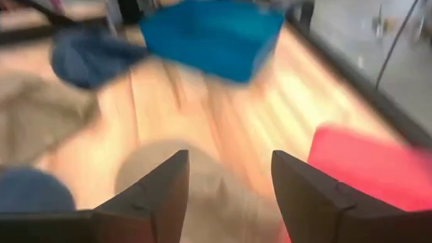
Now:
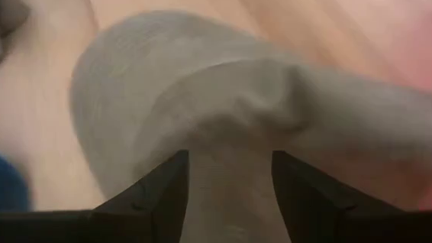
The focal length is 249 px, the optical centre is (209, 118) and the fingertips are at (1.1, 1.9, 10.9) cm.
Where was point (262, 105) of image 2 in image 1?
[207, 191]
